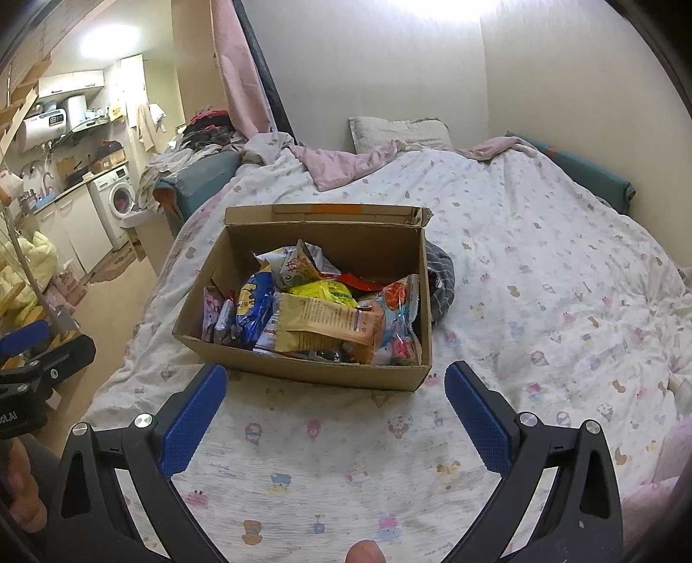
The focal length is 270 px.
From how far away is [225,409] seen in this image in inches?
10.87

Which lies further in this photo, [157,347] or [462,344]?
[157,347]

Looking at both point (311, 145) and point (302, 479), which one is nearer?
point (302, 479)

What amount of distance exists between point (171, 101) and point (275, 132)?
109.89 inches

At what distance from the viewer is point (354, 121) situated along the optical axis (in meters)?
1.417

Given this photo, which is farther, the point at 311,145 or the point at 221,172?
the point at 311,145

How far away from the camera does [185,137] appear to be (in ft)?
2.746

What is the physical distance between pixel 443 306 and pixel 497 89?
176.9 centimetres

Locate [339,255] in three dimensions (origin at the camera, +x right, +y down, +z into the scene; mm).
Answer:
(6, -47, 382)

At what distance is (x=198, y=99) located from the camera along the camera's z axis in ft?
3.837

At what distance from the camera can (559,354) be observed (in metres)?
0.259

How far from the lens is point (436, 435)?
0.229 m

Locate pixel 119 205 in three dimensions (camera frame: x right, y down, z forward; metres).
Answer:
(-2.268, -0.871, 2.011)

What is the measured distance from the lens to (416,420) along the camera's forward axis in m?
0.249

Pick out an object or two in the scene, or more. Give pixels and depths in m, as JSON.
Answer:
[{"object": "open brown cardboard box", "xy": [303, 373], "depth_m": 0.271}]

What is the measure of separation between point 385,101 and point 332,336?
5.513 feet

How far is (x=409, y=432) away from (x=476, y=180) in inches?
35.96

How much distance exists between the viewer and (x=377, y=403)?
27.5 cm
